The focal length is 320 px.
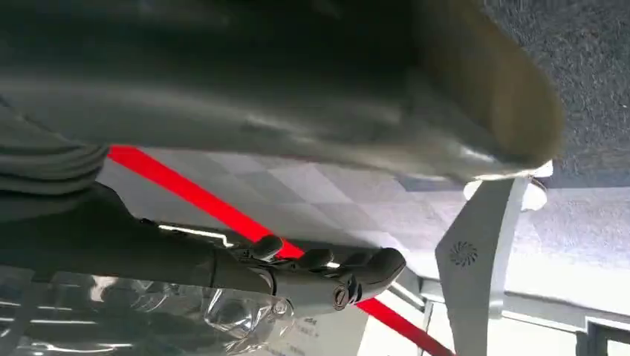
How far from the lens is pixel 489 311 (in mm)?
937

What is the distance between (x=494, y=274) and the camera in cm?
98.9
